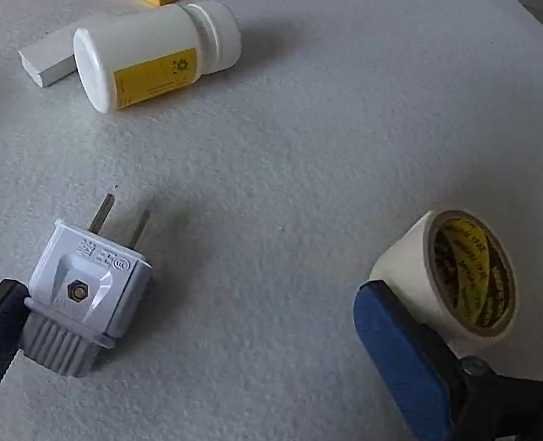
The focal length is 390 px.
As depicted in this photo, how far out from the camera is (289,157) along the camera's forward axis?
0.493ft

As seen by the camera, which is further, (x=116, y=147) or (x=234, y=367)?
(x=116, y=147)

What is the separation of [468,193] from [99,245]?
0.159m

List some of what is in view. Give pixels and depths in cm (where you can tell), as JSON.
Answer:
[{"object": "grey felt table", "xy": [265, 149], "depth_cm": 14.9}, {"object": "white tape roll", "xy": [450, 274]}, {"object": "grey block", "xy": [46, 58], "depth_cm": 13.3}, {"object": "yellow label", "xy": [156, 55], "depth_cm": 12.2}, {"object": "white two-pin plug", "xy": [87, 290], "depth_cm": 9.4}]

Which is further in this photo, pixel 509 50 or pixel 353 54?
pixel 509 50

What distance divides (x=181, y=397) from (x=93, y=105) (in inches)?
4.44

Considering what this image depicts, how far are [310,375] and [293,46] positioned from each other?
0.154 m

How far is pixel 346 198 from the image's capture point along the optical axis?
5.85 inches

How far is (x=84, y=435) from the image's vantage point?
9.0cm

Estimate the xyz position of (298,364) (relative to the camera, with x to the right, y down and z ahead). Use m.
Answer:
(0.010, 0.046, 0.116)

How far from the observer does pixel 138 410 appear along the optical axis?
9.8 centimetres

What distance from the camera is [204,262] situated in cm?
12.3

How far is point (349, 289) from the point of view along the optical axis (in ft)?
0.433

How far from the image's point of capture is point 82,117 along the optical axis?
136mm

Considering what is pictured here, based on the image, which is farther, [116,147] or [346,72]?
[346,72]

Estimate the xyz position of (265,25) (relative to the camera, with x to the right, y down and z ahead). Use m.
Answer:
(0.000, -0.104, 0.189)

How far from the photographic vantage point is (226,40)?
0.140 metres

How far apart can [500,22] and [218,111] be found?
12.29 inches
